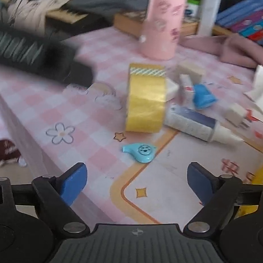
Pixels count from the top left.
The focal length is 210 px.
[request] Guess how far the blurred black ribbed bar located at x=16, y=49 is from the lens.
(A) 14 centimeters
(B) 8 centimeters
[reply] B
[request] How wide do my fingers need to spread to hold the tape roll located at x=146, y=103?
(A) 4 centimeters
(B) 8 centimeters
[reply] A
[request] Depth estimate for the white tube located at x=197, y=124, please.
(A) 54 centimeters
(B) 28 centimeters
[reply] B
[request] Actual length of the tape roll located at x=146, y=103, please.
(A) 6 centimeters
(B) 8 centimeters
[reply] B
